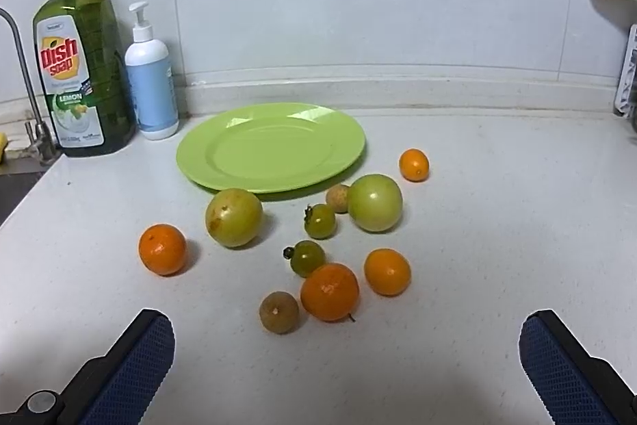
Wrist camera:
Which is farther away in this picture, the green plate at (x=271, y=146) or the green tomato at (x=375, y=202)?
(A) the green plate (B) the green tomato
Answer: A
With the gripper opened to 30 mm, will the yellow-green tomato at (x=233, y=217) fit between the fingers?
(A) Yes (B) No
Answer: B
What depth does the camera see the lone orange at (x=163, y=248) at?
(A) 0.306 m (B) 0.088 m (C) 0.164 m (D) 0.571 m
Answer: A
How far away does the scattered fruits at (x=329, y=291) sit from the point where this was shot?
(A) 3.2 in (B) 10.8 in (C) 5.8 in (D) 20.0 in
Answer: B
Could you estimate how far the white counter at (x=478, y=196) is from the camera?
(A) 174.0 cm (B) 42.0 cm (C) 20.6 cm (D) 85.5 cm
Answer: B
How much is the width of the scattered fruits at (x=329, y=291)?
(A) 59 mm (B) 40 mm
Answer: B
